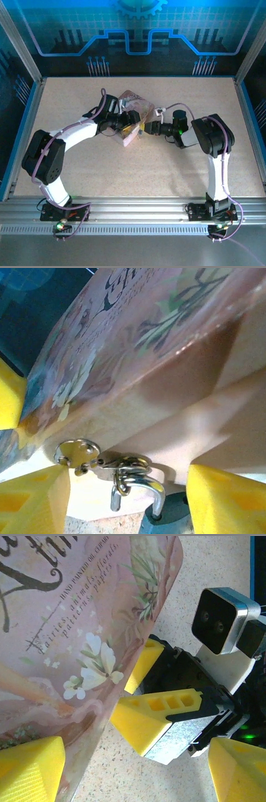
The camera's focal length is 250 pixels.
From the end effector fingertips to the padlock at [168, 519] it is 4cm.
